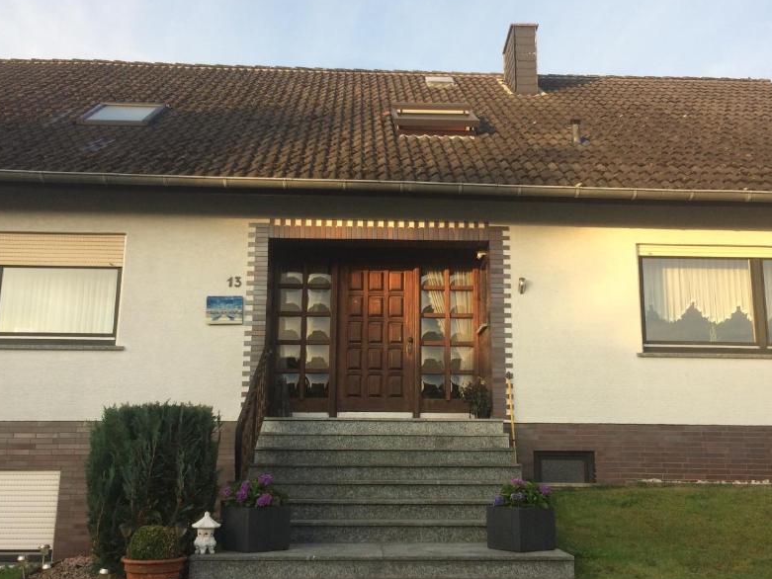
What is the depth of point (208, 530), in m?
5.562
